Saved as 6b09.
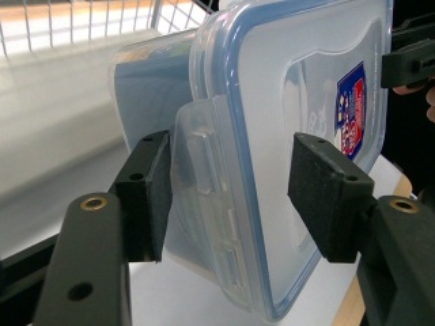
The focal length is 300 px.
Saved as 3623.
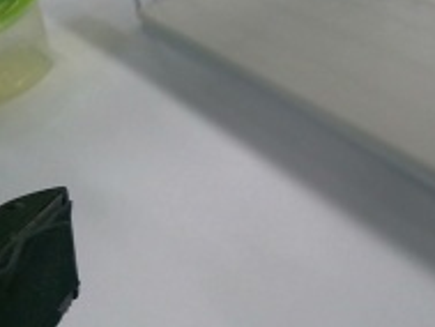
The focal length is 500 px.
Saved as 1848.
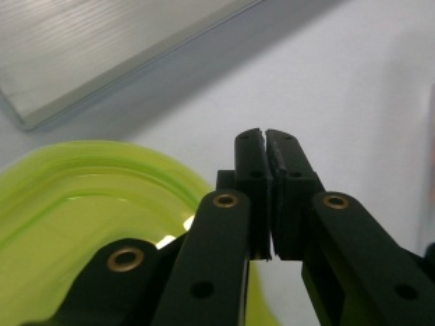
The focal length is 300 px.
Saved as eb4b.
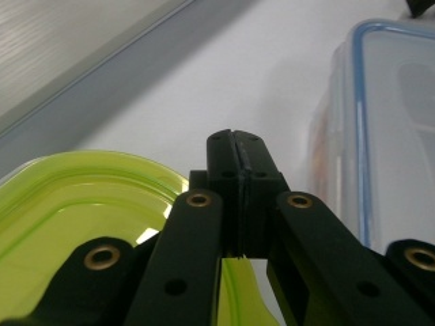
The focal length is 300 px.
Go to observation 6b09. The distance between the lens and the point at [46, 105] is 287 mm.
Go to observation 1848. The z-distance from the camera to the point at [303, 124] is 190 mm.
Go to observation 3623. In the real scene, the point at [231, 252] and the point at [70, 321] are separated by 83 mm, point to point.
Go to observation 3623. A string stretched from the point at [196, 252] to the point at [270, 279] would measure 41 mm.
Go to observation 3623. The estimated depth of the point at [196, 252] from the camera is 253 mm.
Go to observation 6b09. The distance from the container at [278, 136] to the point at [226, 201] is 42 mm.
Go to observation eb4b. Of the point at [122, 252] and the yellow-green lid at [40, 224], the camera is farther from the yellow-green lid at [40, 224].
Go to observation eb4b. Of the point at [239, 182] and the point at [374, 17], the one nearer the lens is the point at [239, 182].
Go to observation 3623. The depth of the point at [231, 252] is 249 mm.
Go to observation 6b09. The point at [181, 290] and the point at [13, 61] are 289 mm apart.
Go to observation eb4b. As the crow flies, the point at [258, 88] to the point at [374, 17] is 145 mm.
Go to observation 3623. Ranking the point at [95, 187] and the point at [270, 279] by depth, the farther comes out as the point at [95, 187].
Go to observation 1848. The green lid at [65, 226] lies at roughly 154 mm from the camera.
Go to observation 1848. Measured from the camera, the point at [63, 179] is 169 mm away.
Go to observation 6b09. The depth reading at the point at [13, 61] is 305 mm.
